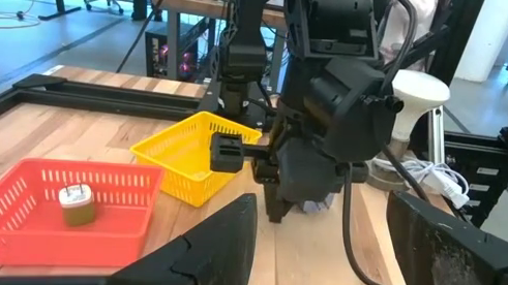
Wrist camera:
Q1. Want the orange basket at (23, 216) closer to the image centre? Push it from which side, right or left?
Options: right | left
A1. left

Q2. If you stood behind the camera looking the way it points, which hand would be on the side of the yellow basket at (175, 149): left or right?
Options: left | right
A2. left

